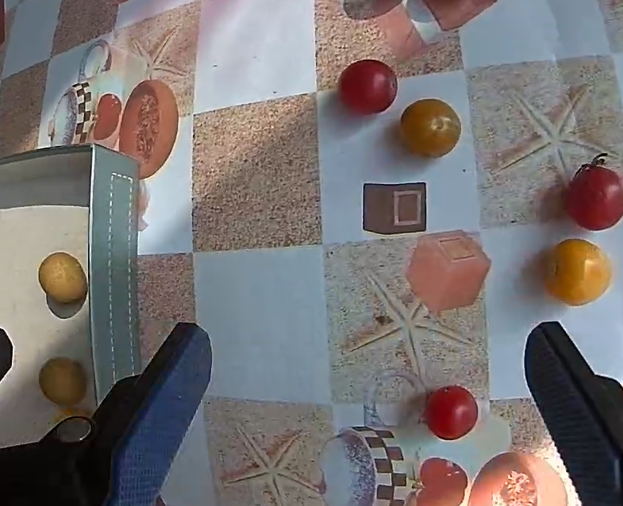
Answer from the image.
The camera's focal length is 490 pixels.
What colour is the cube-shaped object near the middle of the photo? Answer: The cube-shaped object is pink.
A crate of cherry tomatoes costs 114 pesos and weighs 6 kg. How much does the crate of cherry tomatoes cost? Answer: 114 pesos
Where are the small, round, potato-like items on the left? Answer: They are in the open box.
how much farther is the point at 323,109 compared to the red tomato located at 451,411
In inches, please. Tell me briefly. Answer: Something like 1.5 inches.
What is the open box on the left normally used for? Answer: Holding or storing things
Give the depth of the point at 503,155 relative to the camera. In inches, please. Tell me briefly. Answer: Roughly 6.9 inches from the viewpoint.
Compute the depth difference, the point at 197,251 minus the point at 496,484. In inches, please. Tell me briefly. Answer: About 2.0 inches.
